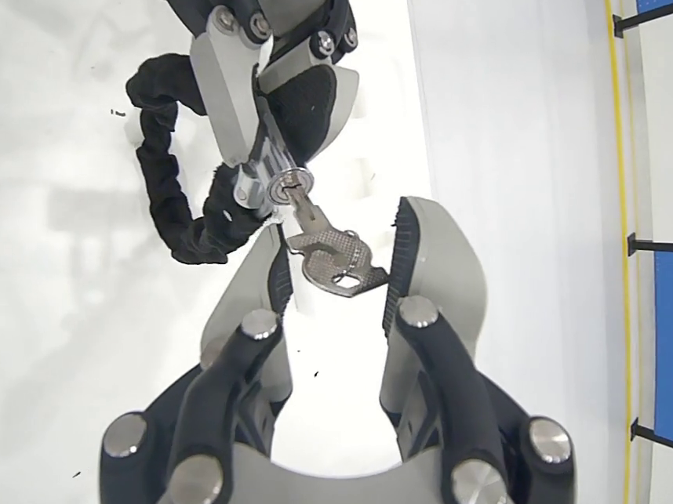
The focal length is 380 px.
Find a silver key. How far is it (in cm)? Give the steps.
Position in the image: (336, 259)
Edges: (302, 267), (341, 230)
Size in pixels = sqrt((341 - 302)**2 + (267 - 230)**2) = 54 px
Physical size ~ 1.7 cm
Distance = focal length * physical size / size in pixels = 380 * 1.7 / 54 = 12.0 cm
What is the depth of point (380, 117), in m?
0.473
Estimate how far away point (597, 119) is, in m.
2.206
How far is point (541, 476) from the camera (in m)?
0.062
